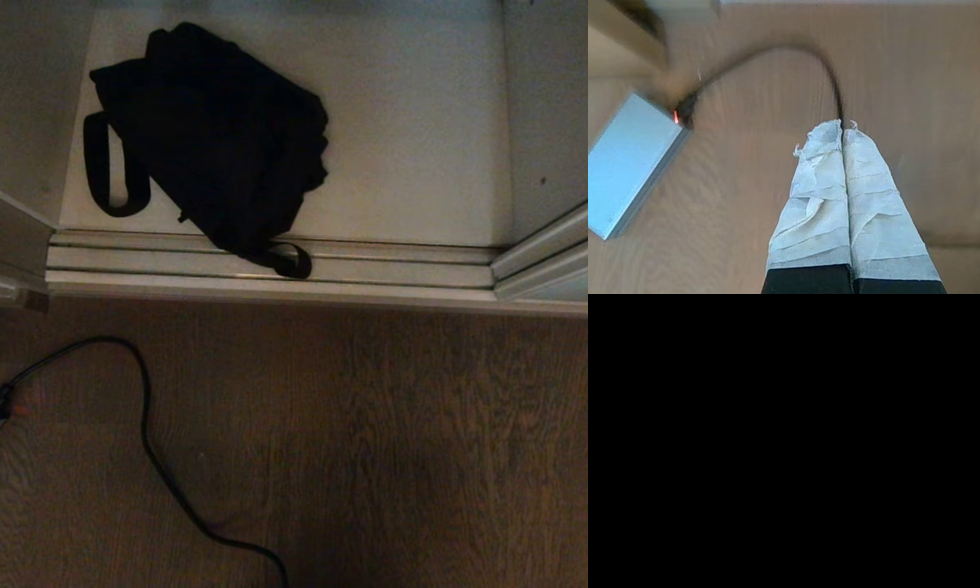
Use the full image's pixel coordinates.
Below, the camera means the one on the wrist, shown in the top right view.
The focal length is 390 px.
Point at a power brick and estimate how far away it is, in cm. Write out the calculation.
Position in the image: (622, 166)
Opposite edges: (593, 145), (652, 187)
Size in pixels = sqrt((652 - 593)**2 + (187 - 145)**2) = 72 px
Actual size ~ 11.0 cm
Depth = focal length * actual size / size in pixels = 390 * 11.0 / 72 = 59.6 cm
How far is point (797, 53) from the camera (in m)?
0.646
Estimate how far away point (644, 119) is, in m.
0.596
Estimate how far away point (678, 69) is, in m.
0.655
